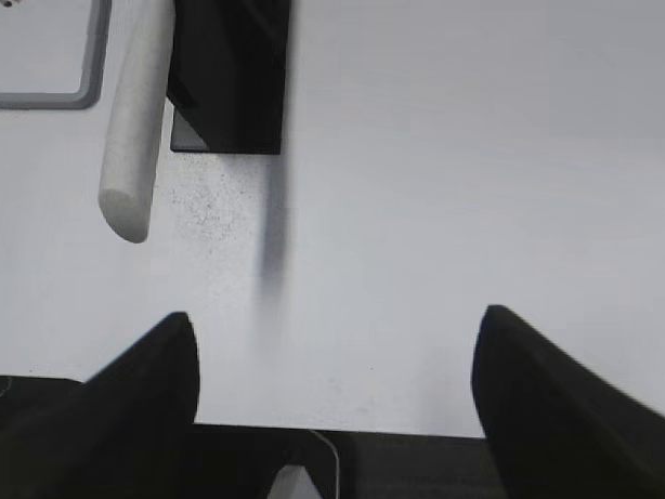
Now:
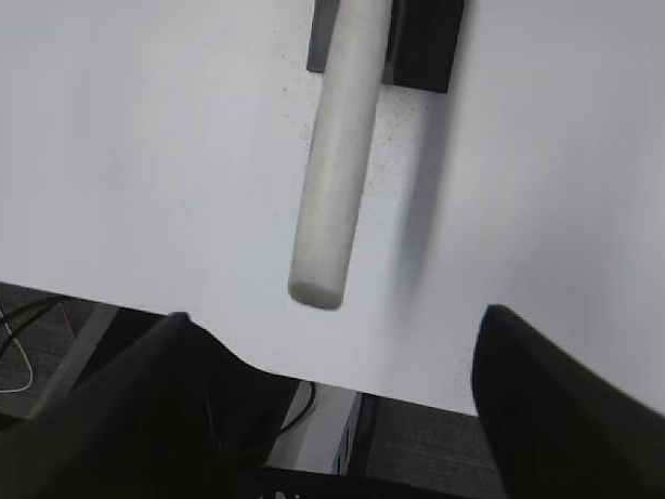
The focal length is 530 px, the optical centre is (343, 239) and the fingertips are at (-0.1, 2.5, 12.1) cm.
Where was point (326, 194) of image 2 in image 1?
[120, 121]
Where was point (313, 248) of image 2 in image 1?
[111, 163]
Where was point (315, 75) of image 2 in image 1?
[177, 152]
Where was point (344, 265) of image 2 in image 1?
[139, 176]
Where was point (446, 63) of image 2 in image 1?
[276, 132]
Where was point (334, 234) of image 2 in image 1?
[126, 150]
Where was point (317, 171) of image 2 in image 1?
[114, 111]
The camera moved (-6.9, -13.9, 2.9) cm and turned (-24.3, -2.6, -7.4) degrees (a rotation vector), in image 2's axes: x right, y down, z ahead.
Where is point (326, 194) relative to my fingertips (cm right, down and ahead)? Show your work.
Match in image 1: (120, 121)
Lens distortion: small
With the camera's turn undone = (120, 121) rotated by (24.3, 2.6, 7.4) degrees = (137, -188)
Shift in y = -188 - 194 = -382 px
Pixels from centre = -188 - 239 = -427 px
Depth = (focal length * move down - pixels from centre * move ahead) / shift = (530 * (-13.9) - (-427) * 2.9) / (-382) = (-7367 - (-1238.3)) / (-382) = -6128.7 / (-382) = 16.0 cm
Right of the camera = (x - centre x) * depth / focal length = (326 - 343) * 16.0 / 530 = -0.5 cm
Down from the camera = (y - centre y) * depth / focal length = (194 - 239) * 16.0 / 530 = -1.4 cm
From the fingertips = (right, down, depth) - fingertips = (-0.5, -1.4, 16.0) - (-0.1, 2.5, 12.1) = (-0.4, -3.9, 3.9) cm
If I closed now, would that point be between the fingertips? no
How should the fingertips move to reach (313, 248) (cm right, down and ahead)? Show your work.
Match in image 1: (111, 163)
Lens distortion: small
With the camera's turn undone = (111, 163) rotated by (24.3, 2.6, 7.4) degrees = (129, -129)
Shift in y = -129 - 248 = -377 px
Pixels from centre = -129 - 239 = -368 px
Depth = (focal length * move down - pixels from centre * move ahead) / shift = (530 * (-13.9) - (-368) * 2.9) / (-377) = (-7367 - (-1067.2)) / (-377) = -6299.8 / (-377) = 16.7 cm
Right of the camera = (x - centre x) * depth / focal length = (313 - 343) * 16.7 / 530 = -0.9 cm
Down from the camera = (y - centre y) * depth / focal length = (248 - 239) * 16.7 / 530 = 0.3 cm
From the fingertips = (right, down, depth) - fingertips = (-0.9, 0.3, 16.7) - (-0.1, 2.5, 12.1) = (-0.8, -2.2, 4.6) cm
If I closed now, would that point be between the fingertips? no
